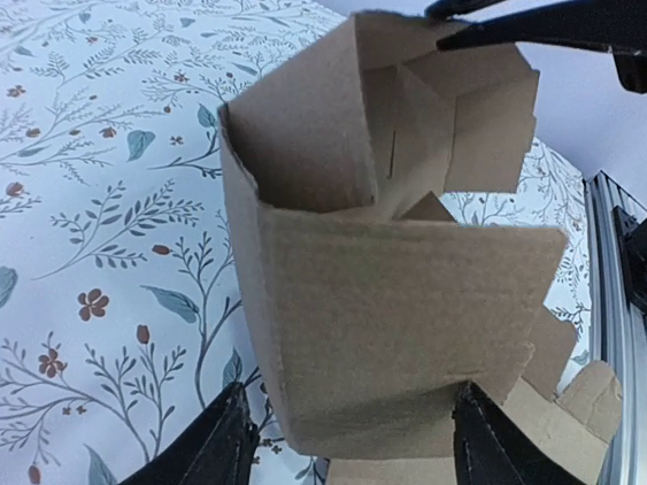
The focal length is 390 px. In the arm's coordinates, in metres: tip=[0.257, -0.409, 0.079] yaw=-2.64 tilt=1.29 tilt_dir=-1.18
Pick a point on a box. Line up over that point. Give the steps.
Box: at (382, 303)
Going straight down, the gripper lands at: (346, 410)
Gap right in the image ≈ -0.007 m, ignoring height (the point only appears right of the landing spot because of the viewpoint)
Gap up in the image ≈ 0.011 m
Image right, in the arm's axes = (cos(yaw), sin(yaw)) = (cos(-2.64), sin(-2.64)) = (-0.877, -0.481)
Image up, in the arm's axes = (-sin(yaw), cos(yaw)) = (0.481, -0.877)
Move = gap right × image right + gap up × image up = -0.007 × (-0.877, -0.481) + 0.011 × (0.481, -0.877) = (0.011, -0.006) m
New position = tip + move = (0.257, -0.409) + (0.011, -0.006) = (0.268, -0.415) m
Distance to move = √(0.011² + (-0.006)²) = 0.013 m
Lined up before moving (within 0.02 m)? 0.013 < 0.02, so yes
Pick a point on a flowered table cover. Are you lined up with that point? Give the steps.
Flowered table cover: at (118, 335)
Going straight down, the gripper lands at: (346, 410)
Gap right in the image ≈ -0.082 m
Gap up in the image ≈ 0.036 m
Image right, in the arm's axes = (cos(yaw), sin(yaw)) = (cos(-2.64), sin(-2.64)) = (-0.877, -0.481)
Image up, in the arm's axes = (-sin(yaw), cos(yaw)) = (0.481, -0.877)
Move = gap right × image right + gap up × image up = -0.082 × (-0.877, -0.481) + 0.036 × (0.481, -0.877) = (0.089, 0.008) m
New position = tip + move = (0.257, -0.409) + (0.089, 0.008) = (0.346, -0.401) m
Distance to move = √(0.089² + 0.008²) = 0.089 m
Lined up (within 0.02 m)? 0.089 ≥ 0.02, so no
